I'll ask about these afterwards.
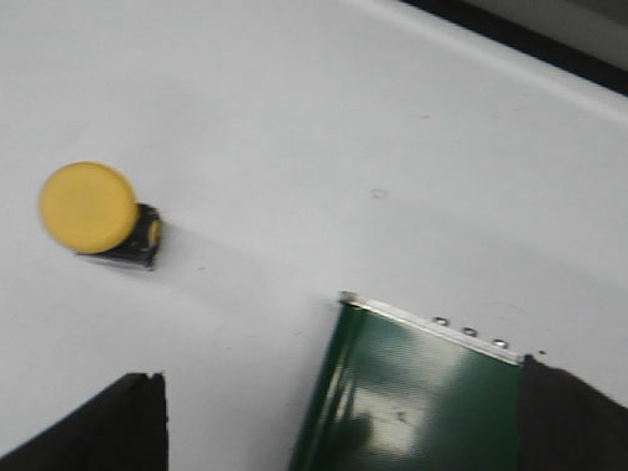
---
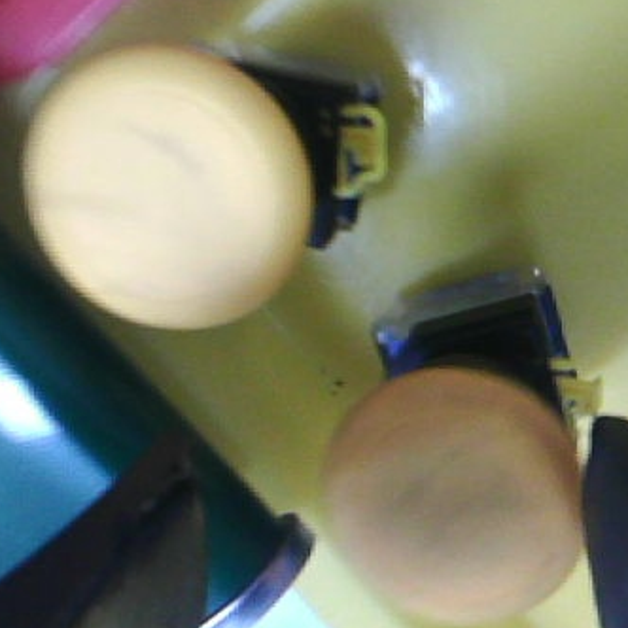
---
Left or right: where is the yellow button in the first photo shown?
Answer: left
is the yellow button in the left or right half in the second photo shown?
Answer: left
